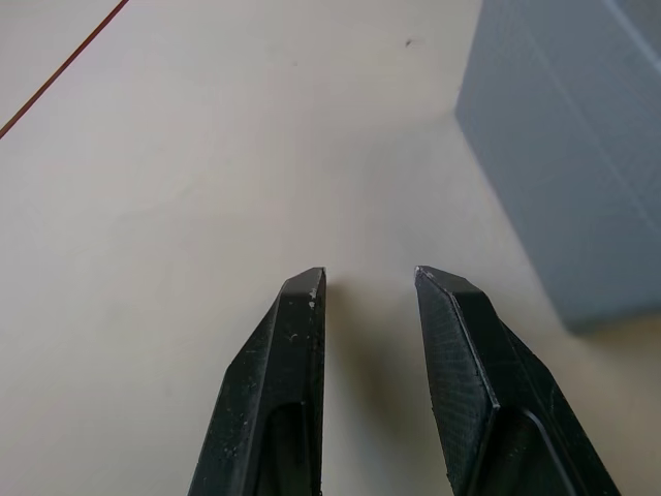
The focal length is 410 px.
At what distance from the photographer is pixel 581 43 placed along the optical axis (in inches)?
2.78

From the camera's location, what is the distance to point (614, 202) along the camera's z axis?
0.235ft

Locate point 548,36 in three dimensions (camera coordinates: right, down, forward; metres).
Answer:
(0.042, -0.040, 0.078)

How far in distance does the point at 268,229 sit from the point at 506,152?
67 mm

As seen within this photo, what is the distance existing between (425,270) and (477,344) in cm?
3.2

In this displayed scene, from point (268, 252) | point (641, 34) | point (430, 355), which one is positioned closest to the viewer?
point (641, 34)

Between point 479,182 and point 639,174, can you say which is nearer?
point 639,174

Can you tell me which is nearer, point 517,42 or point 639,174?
point 639,174

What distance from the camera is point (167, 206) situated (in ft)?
0.398

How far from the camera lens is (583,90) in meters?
0.073

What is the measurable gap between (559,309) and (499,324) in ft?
0.134

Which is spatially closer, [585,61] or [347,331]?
[585,61]

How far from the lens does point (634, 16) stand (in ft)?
0.202

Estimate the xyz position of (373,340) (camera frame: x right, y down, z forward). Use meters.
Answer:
(0.010, 0.023, 0.100)

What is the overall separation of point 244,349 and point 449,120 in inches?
3.77

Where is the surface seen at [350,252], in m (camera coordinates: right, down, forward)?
(0.005, 0.002, 0.111)

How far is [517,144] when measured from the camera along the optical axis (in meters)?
0.098

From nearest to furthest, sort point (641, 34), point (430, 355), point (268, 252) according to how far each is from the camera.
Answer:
point (641, 34)
point (430, 355)
point (268, 252)

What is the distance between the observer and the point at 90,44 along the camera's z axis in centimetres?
15.9

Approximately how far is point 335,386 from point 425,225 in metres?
0.050

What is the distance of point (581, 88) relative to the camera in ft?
0.239

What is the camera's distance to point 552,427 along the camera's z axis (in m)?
0.055
